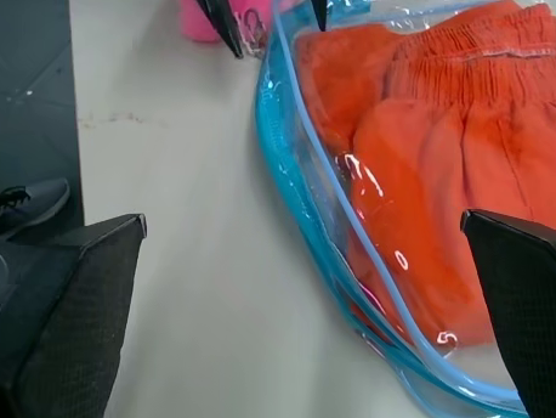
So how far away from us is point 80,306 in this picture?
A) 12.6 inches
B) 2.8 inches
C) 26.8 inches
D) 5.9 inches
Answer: B) 2.8 inches
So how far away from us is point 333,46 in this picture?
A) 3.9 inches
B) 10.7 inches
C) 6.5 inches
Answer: B) 10.7 inches
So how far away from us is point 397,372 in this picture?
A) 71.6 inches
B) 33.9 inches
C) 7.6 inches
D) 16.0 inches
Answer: C) 7.6 inches
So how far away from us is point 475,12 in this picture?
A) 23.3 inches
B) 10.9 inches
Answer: B) 10.9 inches
